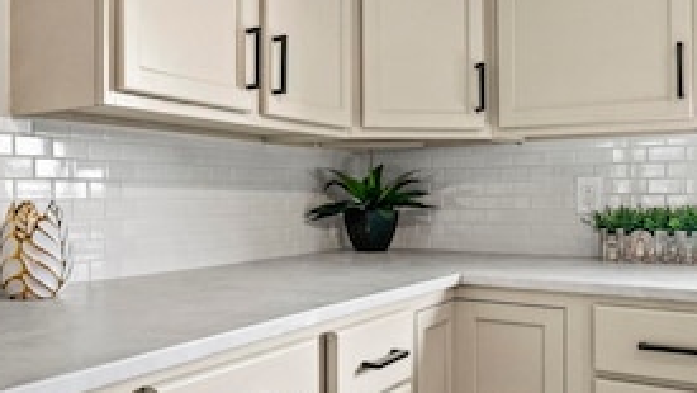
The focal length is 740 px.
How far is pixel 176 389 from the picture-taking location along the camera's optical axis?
3.68 feet

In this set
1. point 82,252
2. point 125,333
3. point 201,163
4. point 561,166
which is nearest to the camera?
point 125,333

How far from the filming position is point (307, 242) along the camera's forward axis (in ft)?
8.90

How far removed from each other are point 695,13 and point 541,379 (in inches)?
43.3

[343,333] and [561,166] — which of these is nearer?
[343,333]

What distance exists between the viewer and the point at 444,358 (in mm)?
2089

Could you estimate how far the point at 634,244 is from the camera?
247cm

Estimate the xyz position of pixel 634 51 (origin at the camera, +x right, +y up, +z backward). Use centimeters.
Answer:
(81, 42, -229)

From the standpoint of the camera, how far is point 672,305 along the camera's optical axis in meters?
1.90

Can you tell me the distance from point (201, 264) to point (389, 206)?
2.78ft

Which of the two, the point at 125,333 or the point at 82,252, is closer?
the point at 125,333

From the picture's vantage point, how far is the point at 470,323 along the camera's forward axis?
83.5 inches

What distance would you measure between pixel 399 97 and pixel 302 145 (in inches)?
17.0

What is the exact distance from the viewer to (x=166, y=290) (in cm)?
169

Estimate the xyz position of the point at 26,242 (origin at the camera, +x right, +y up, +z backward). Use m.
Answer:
(-0.69, -0.10, -1.51)

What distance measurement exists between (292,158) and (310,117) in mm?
520

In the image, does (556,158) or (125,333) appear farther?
(556,158)

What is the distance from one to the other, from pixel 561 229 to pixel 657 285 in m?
0.77

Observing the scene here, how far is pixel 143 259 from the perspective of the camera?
77.1 inches

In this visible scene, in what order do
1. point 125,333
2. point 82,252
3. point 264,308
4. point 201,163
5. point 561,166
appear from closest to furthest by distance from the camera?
point 125,333 < point 264,308 < point 82,252 < point 201,163 < point 561,166

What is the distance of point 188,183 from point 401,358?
0.80 meters

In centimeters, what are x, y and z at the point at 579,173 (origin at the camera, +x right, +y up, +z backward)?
(76, 8, -266)

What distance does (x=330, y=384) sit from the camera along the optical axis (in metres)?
1.55
